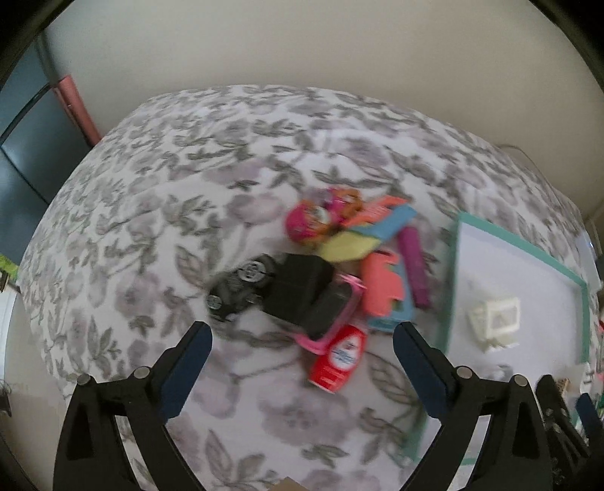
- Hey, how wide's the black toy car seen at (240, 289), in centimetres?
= 3.4
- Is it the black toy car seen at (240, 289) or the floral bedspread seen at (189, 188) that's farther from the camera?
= floral bedspread
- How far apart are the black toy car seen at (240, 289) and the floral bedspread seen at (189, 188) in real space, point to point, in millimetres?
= 168
